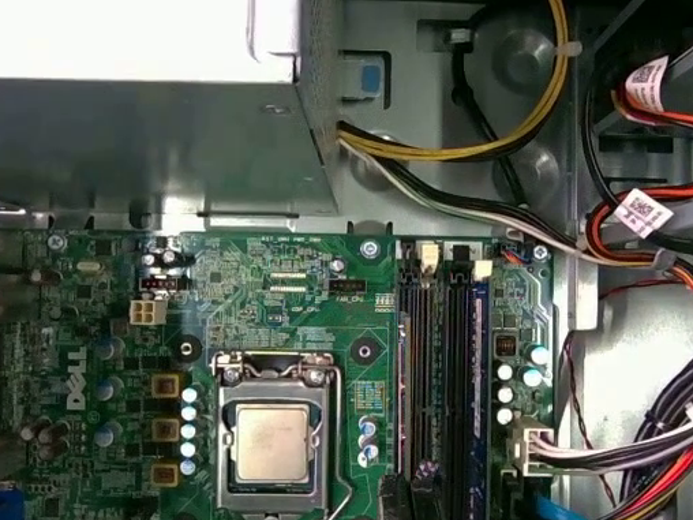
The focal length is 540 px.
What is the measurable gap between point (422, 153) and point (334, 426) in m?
0.117

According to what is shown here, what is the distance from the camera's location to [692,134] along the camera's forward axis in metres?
0.226

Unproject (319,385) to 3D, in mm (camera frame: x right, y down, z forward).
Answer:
(-11, 52, 224)

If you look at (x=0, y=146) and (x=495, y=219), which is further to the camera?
(x=495, y=219)

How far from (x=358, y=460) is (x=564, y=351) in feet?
0.335

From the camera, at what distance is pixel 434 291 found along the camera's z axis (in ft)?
0.732

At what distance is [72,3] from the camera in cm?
9.3

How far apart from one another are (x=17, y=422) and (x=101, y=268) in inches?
2.91

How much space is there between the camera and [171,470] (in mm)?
222

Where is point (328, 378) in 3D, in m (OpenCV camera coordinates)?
(-0.008, 0.050, 0.225)

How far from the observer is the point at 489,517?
0.680 feet

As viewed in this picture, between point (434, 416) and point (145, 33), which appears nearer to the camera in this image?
point (145, 33)

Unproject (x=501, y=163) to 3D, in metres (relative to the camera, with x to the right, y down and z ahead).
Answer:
(0.069, -0.043, 0.238)

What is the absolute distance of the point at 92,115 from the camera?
0.362 feet

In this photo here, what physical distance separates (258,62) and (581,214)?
0.610ft

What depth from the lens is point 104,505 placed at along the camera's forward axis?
8.92 inches

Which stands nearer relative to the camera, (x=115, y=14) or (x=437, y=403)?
(x=115, y=14)

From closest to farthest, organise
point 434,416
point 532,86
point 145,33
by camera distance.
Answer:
point 145,33
point 434,416
point 532,86

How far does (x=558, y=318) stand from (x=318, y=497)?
0.422ft

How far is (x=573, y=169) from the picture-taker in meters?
0.236

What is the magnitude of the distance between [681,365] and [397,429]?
0.136 metres

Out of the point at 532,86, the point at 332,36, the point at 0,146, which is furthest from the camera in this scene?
the point at 532,86

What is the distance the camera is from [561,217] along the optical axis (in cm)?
23.6
